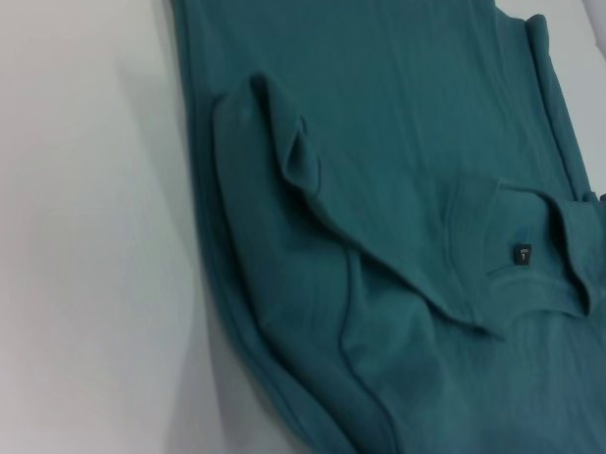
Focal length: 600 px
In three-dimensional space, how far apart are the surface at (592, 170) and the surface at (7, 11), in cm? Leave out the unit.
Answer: 59.7
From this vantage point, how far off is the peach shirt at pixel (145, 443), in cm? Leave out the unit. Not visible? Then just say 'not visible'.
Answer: not visible
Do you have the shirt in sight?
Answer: yes
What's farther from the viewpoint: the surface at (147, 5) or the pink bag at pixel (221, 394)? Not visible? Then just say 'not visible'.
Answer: not visible
